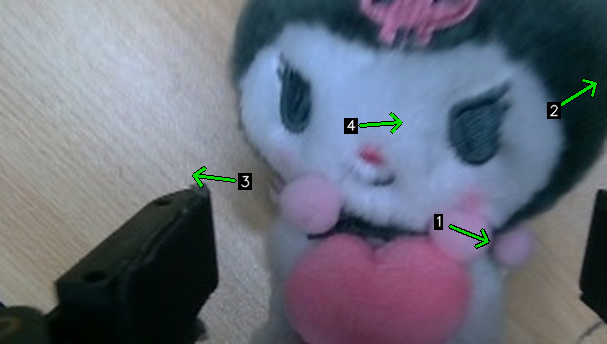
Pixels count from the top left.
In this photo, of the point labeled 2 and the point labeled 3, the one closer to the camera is the point labeled 2.
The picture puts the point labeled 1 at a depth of 7.5 cm.
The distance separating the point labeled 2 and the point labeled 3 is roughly 9.6 cm.
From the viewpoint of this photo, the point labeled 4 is 7.1 cm away.
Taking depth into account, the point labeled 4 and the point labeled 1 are 2.6 cm apart.
